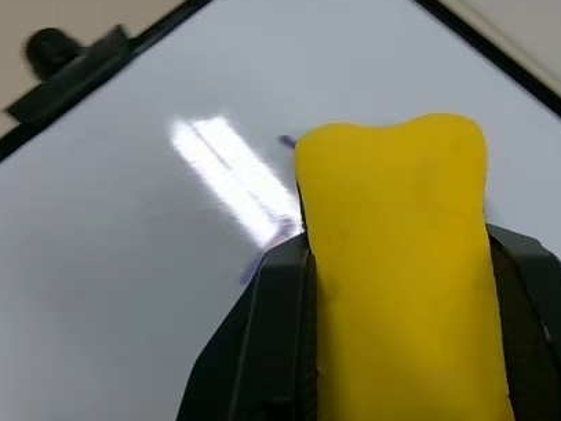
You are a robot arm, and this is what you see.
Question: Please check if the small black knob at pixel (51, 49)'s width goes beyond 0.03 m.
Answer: No.

